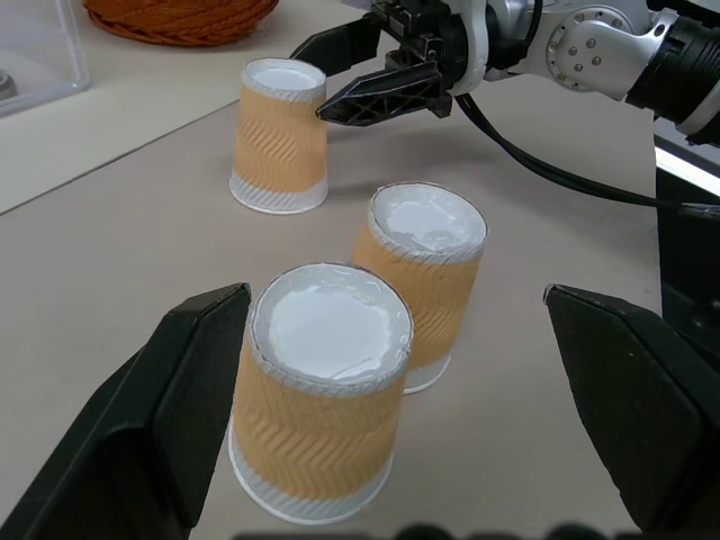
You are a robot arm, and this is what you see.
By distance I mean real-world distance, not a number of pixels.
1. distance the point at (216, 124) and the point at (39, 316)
Straight line: 22.3 centimetres.
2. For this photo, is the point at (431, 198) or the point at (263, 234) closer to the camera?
Should be the point at (431, 198).
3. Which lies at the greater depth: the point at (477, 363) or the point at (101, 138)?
That would be the point at (101, 138).
